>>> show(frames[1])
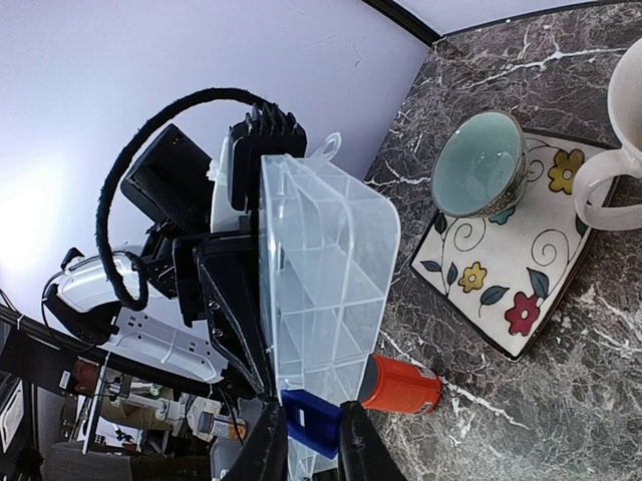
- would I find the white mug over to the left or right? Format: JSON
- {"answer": "right"}
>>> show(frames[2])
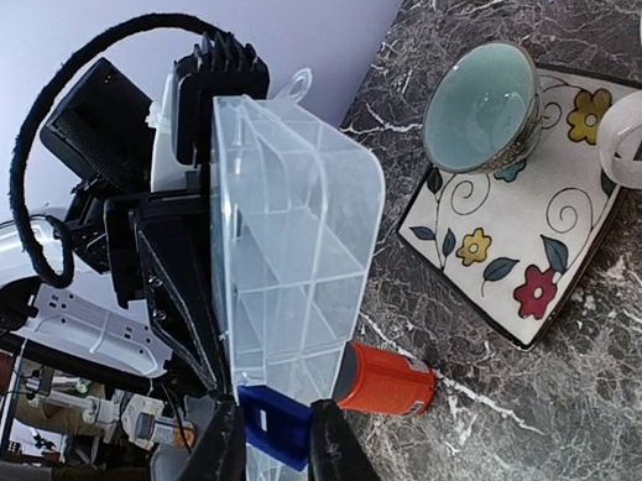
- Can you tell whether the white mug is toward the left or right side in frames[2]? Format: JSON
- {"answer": "right"}
